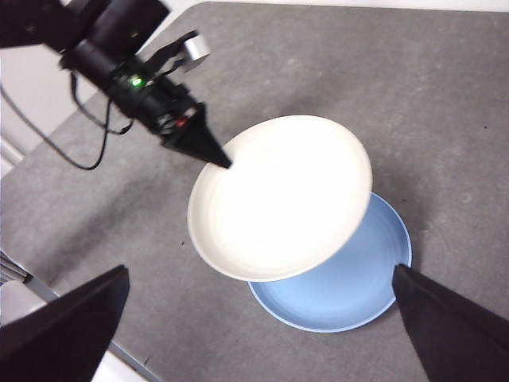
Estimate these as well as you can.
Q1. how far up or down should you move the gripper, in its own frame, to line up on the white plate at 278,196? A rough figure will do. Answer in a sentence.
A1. It's 3 in down in the gripper's frame.

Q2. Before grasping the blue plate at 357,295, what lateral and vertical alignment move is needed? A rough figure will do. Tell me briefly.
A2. Approximately 4 in right and 7 in down.

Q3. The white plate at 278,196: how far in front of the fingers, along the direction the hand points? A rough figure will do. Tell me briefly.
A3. 10 in in the pointing direction.

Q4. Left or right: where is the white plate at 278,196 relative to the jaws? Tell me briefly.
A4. Right!

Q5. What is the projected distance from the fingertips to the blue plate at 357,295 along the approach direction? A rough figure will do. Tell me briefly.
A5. Approx. 9 in.

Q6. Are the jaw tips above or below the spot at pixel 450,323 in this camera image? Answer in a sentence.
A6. The jaw tips appear above the spot at pixel 450,323 in the camera image.

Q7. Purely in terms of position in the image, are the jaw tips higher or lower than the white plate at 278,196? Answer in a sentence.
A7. The jaw tips are lower in the image.

